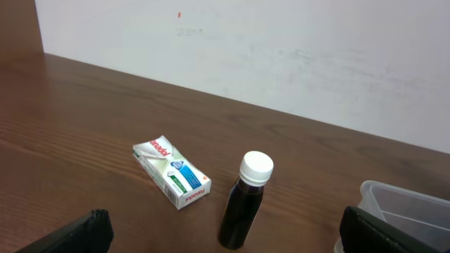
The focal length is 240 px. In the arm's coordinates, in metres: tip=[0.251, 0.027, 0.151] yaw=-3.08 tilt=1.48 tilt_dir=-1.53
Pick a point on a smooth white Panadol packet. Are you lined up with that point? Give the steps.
Smooth white Panadol packet: at (183, 182)
Going straight down, the gripper lands: below the picture
Gap right in the picture ≈ -0.015 m
Gap up in the picture ≈ 0.157 m
Picture right, in the arm's axes = (cos(yaw), sin(yaw)) = (cos(-3.08), sin(-3.08)) = (-0.998, -0.062)
Picture up, in the arm's axes = (-sin(yaw), cos(yaw)) = (0.062, -0.998)
Move = gap right * picture right + gap up * picture up = -0.015 * (-0.998, -0.062) + 0.157 * (0.062, -0.998) = (0.025, -0.156) m
New position = tip + move = (0.251, 0.027) + (0.025, -0.156) = (0.276, -0.129) m
Length of the move = sqrt(0.025^2 + (-0.156)^2) = 0.158 m
Lined up (within 0.02 m)? 0.158 >= 0.02, so no
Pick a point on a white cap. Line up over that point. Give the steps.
White cap: at (257, 163)
Going straight down, the gripper lands: below the picture
Gap right in the picture ≈ 0.048 m
Gap up in the picture ≈ 0.112 m
Picture right, in the arm's axes = (cos(yaw), sin(yaw)) = (cos(-3.08), sin(-3.08)) = (-0.998, -0.062)
Picture up, in the arm's axes = (-sin(yaw), cos(yaw)) = (0.062, -0.998)
Move = gap right * picture right + gap up * picture up = 0.048 * (-0.998, -0.062) + 0.112 * (0.062, -0.998) = (-0.041, -0.115) m
New position = tip + move = (0.251, 0.027) + (-0.041, -0.115) = (0.210, -0.088) m
Length of the move = sqrt((-0.041)^2 + (-0.115)^2) = 0.122 m
Lined up before the move (within 0.02 m)? 0.122 >= 0.02, so no
